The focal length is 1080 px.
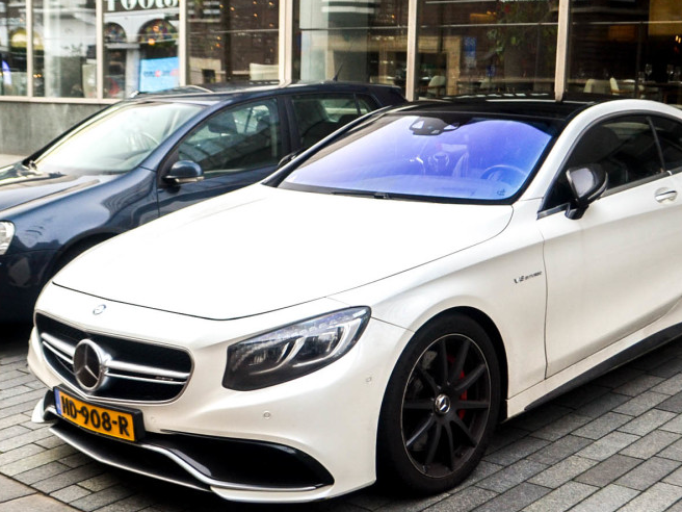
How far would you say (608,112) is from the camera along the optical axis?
5.59 m

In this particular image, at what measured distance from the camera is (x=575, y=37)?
13.3m

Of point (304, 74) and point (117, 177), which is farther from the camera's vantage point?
point (304, 74)

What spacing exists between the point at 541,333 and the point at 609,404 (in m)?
1.00

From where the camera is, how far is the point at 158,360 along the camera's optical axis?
407 cm

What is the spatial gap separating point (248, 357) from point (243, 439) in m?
0.30

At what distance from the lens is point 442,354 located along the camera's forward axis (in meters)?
4.25

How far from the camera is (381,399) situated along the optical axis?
3.99m

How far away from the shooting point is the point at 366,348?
395 cm

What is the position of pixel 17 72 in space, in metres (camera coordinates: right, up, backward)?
(-6.39, 3.62, -21.18)

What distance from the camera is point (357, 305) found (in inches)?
158

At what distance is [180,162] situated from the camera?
23.1 feet

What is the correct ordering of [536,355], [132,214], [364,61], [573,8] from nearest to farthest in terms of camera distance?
1. [536,355]
2. [132,214]
3. [573,8]
4. [364,61]

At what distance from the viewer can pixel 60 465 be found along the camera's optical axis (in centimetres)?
480

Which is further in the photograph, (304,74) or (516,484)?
(304,74)

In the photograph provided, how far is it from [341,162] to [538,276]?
139 centimetres

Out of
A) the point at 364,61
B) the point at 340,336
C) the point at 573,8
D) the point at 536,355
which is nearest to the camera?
the point at 340,336

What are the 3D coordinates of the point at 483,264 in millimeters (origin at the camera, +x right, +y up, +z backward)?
(588, -37, -4447)

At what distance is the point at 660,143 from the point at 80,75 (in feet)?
50.7

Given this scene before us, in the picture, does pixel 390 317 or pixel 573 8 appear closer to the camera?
pixel 390 317

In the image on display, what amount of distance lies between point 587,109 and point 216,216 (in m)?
1.96

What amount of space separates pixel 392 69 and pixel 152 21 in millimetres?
5368

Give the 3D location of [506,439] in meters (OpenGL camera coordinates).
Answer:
(0.77, -0.86, -5.03)
